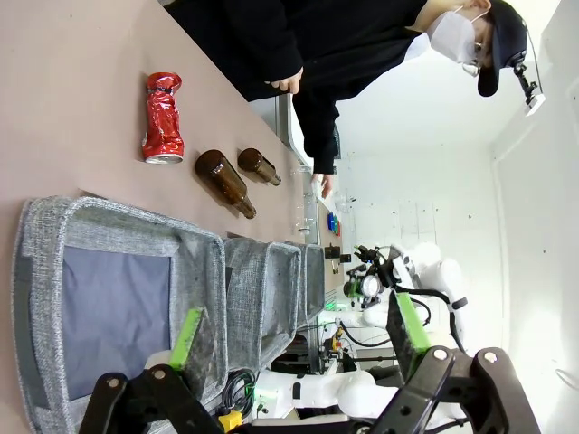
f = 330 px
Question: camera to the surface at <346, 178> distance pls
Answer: Around 384.3 centimeters

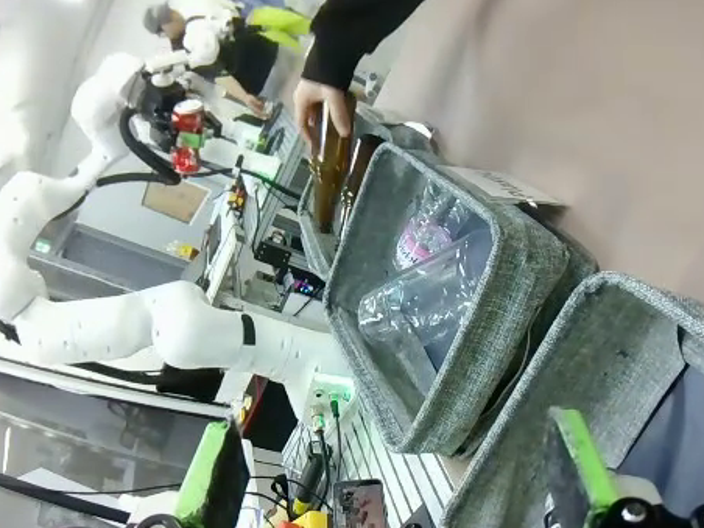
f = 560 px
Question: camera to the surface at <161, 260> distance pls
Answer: Around 543.1 centimeters

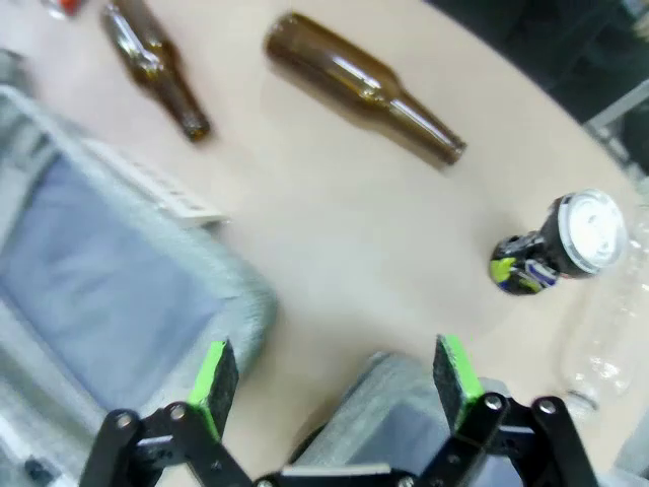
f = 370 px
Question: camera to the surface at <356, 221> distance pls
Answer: Around 31.4 centimeters

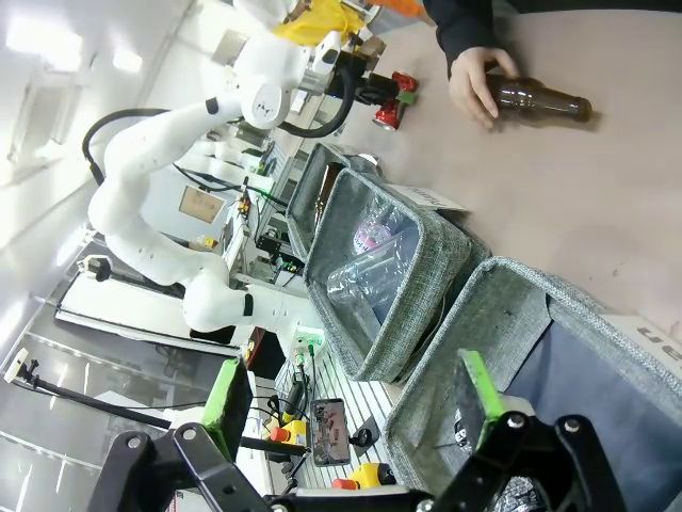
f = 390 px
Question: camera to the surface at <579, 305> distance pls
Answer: Around 21.9 centimeters

